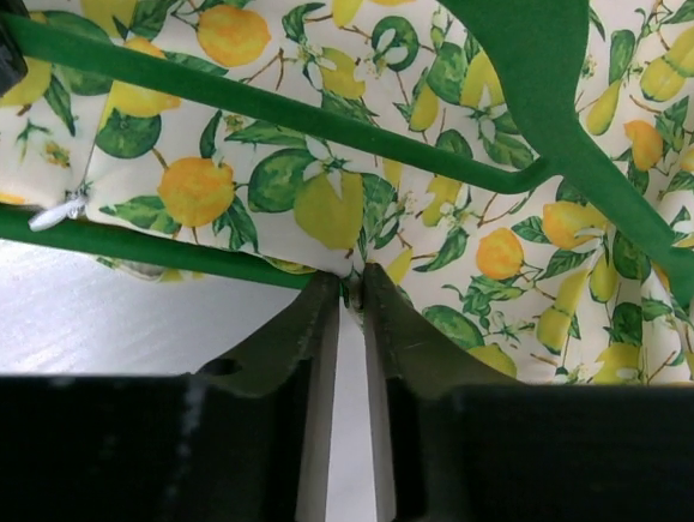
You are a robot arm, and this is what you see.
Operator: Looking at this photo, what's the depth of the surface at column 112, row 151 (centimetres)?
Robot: The surface at column 112, row 151 appears at a camera distance of 14.3 centimetres.
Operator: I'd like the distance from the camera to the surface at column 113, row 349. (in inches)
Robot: The depth of the surface at column 113, row 349 is 6.1 inches.
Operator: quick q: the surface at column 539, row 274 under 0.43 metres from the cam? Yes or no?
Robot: yes
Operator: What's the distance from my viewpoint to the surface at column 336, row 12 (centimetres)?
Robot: From where the picture was taken, the surface at column 336, row 12 is about 16.0 centimetres away.
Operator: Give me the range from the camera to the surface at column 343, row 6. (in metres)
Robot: Relative to the camera, the surface at column 343, row 6 sits at a depth of 0.159 metres.
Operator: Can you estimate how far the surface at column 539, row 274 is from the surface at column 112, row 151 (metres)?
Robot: The 3D distance between the surface at column 112, row 151 and the surface at column 539, row 274 comes to 0.163 metres.
